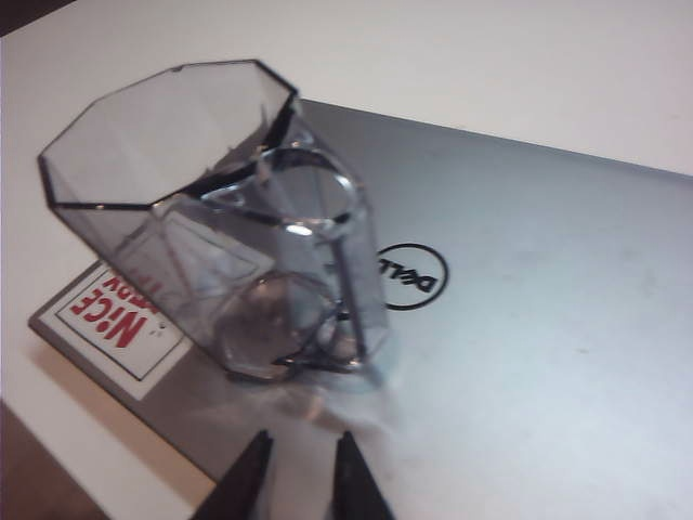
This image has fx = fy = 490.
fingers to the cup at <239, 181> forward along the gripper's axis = 2.2 inches
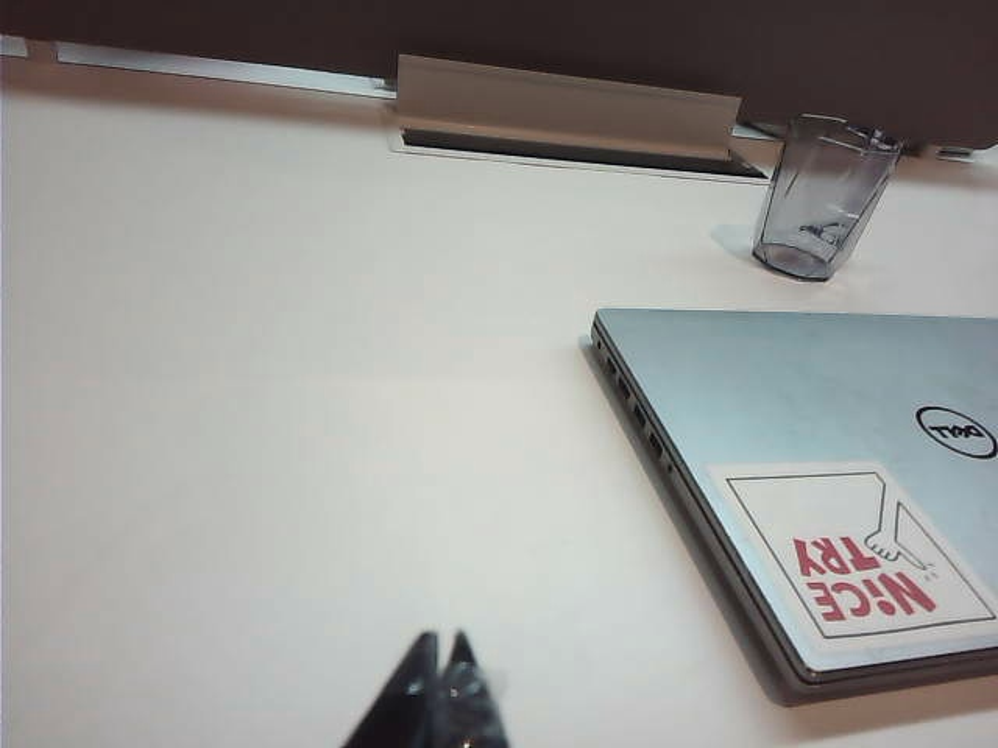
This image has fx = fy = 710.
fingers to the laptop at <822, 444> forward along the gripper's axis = 8.5 inches
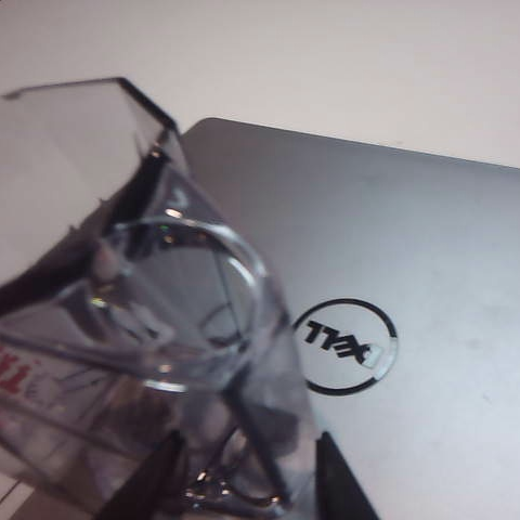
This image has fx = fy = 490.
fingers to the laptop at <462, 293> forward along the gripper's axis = 3.4 inches
